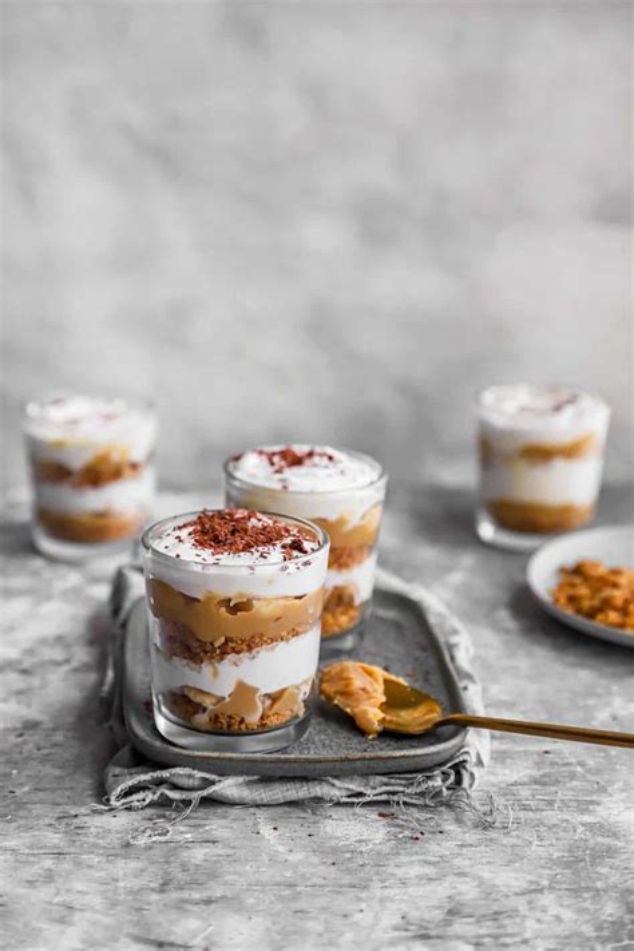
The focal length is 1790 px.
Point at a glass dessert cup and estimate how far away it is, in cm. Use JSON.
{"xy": [233, 641], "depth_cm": 73.6}
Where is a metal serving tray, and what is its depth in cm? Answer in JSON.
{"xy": [328, 725], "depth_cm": 78.2}
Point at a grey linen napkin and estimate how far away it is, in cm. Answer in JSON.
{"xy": [277, 791], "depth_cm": 73.8}
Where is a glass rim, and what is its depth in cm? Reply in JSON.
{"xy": [228, 566], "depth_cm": 73.0}
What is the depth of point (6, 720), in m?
0.807
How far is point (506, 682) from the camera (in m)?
0.858
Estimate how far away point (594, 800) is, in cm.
74.5
